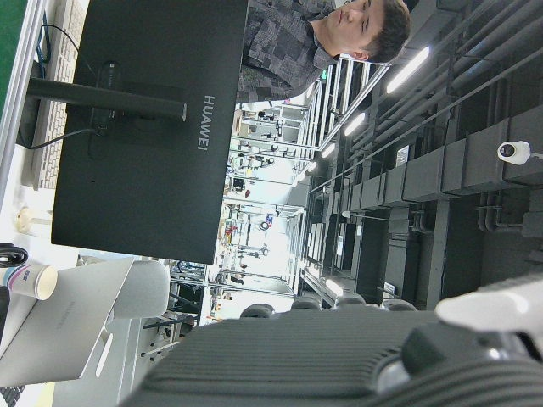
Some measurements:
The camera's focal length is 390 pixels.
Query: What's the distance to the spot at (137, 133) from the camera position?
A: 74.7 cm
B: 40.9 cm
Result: A
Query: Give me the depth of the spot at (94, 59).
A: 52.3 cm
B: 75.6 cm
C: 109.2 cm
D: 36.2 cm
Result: B
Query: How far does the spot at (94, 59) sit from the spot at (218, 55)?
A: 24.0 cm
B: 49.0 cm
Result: A
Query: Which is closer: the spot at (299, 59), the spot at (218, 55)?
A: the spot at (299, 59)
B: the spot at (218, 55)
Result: B
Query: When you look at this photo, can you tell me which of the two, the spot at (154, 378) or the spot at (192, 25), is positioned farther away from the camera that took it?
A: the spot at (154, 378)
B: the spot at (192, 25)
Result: B
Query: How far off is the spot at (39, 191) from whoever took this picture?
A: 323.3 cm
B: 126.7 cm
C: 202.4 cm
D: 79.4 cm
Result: D
